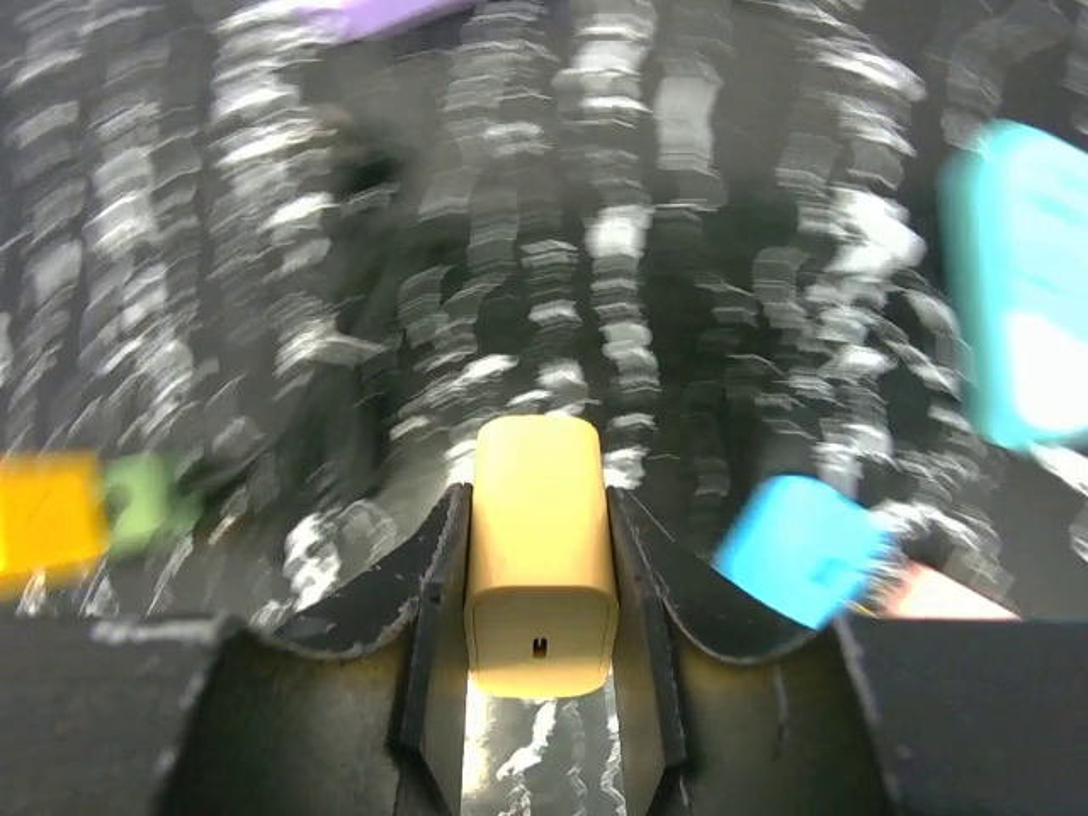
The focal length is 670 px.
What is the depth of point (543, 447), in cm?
13.4
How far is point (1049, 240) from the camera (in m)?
0.268
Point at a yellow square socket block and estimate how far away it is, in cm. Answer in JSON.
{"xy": [55, 526], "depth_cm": 35.7}
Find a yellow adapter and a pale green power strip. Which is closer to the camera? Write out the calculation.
Yellow adapter: at (541, 607), depth ≈ 11.6 cm
Pale green power strip: at (148, 509), depth ≈ 37.5 cm
Comparison: 11.6 < 37.5
Closer: yellow adapter
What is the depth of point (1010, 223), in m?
0.273
